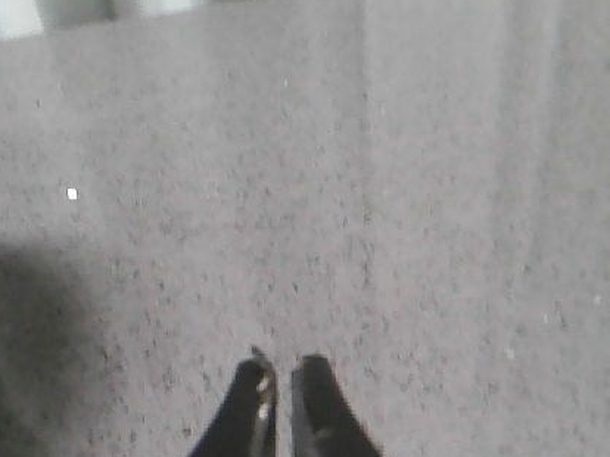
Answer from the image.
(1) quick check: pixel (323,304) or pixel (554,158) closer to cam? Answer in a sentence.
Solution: Pixel (323,304) sits closer.
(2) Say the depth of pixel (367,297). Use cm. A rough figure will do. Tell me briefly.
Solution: About 32cm.
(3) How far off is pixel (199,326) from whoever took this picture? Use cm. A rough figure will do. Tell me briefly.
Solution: Looks like 31cm.
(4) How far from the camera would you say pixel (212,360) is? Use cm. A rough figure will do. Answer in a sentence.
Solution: It's about 30cm away.
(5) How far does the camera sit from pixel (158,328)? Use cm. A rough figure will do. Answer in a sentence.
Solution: The camera is 32cm from pixel (158,328).
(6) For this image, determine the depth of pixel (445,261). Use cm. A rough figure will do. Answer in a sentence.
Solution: Pixel (445,261) sits about 33cm away.
